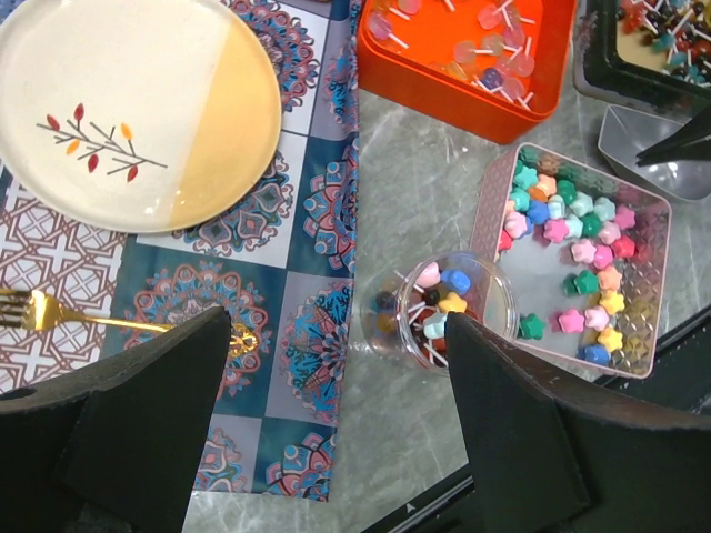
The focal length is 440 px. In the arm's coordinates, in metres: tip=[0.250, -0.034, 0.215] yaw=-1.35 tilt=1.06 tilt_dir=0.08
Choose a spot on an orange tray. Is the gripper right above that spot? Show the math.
Orange tray: at (396, 72)
Where the gripper would land: (283, 331)
Error right in the image ≈ 0.079 m
Error up in the image ≈ 0.212 m
Image right, in the arm's axes = (cos(yaw), sin(yaw)) = (cos(-1.35), sin(-1.35)) = (0.219, -0.976)
Image up, in the arm's axes = (-sin(yaw), cos(yaw)) = (0.976, 0.219)
Move = error right × image right + error up × image up = 0.079 × (0.219, -0.976) + 0.212 × (0.976, 0.219) = (0.224, -0.031) m
Goal = tip + move = (0.250, -0.034) + (0.224, -0.031) = (0.474, -0.065) m
Length of the move = √(0.224² + (-0.031)²) = 0.226 m
Lined up (within 0.02 m)? 0.226 ≥ 0.02, so no
